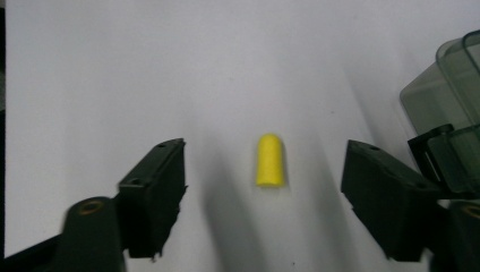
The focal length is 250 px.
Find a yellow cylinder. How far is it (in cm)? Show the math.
Position in the image: (268, 159)
Endpoints: (270, 134), (270, 186)
Apparent size = 186 - 134 = 52 px
Physical size ≈ 2.4 cm
Distance from the camera = focal length · physical size / apparent size = 250 · 2.4 / 52 = 11.5 cm
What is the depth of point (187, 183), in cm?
12.0
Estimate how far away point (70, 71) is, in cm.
14.2
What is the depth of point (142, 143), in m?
0.13
